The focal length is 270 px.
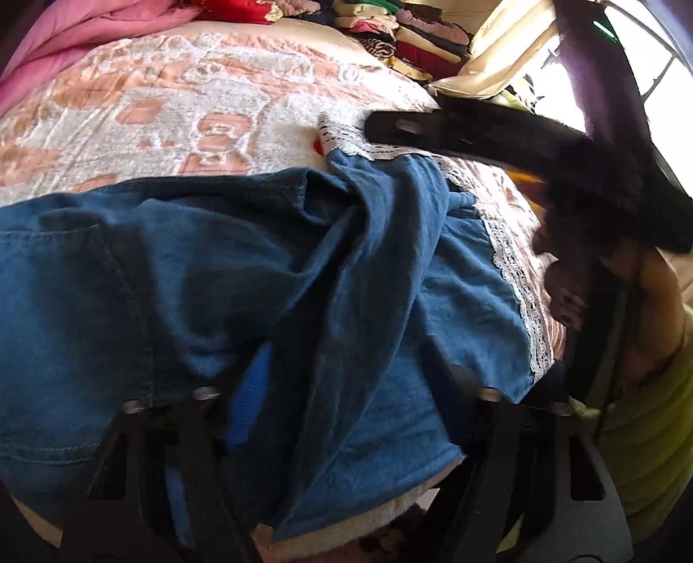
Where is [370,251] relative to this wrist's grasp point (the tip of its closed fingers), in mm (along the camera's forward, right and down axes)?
(5, 13, -47)

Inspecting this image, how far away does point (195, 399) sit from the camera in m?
0.069

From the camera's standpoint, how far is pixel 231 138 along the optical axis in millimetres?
177

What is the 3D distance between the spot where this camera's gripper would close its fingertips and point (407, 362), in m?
0.040

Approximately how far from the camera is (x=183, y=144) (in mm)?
154

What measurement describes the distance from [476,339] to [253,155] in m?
0.216

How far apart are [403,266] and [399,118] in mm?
75

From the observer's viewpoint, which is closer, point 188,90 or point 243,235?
point 243,235

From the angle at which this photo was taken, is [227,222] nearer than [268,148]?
Yes

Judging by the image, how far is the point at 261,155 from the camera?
0.181 meters

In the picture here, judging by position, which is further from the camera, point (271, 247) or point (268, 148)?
point (268, 148)

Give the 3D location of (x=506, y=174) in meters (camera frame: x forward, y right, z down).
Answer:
(0.461, 0.339, -0.215)

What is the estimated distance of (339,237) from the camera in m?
0.126

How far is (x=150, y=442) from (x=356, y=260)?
11.3 cm

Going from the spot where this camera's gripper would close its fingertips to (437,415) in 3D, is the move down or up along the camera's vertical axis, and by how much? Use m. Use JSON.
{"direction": "down", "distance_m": 0.049}

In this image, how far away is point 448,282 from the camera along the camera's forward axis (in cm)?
18.4

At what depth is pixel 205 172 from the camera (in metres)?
0.150

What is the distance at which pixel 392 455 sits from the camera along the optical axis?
0.117 m

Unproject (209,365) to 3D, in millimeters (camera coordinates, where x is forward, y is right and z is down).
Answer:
(85, -50, 33)

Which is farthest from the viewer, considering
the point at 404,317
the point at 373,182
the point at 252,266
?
the point at 373,182

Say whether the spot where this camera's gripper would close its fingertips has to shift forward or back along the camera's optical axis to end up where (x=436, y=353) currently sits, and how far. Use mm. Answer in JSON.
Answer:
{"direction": "back", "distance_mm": 30}

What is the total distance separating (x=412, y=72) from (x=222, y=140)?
5.591ft

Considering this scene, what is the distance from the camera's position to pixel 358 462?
0.108 m

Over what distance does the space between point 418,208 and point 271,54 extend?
1.376 ft

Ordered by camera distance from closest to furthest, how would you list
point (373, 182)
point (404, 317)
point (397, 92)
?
point (404, 317) → point (373, 182) → point (397, 92)

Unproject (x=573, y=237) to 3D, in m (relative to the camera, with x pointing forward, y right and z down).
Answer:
(0.091, 0.107, -0.018)

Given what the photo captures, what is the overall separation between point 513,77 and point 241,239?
5.917ft
